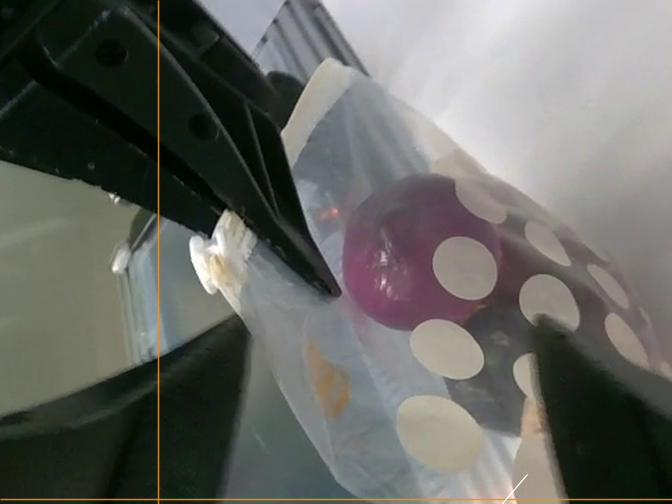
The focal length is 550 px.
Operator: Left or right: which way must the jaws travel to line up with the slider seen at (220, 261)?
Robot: left
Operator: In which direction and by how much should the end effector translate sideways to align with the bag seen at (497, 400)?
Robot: right: 4.6cm
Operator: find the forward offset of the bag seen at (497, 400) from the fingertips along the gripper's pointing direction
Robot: 1.9cm
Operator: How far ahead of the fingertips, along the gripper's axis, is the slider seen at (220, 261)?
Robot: 4.0cm
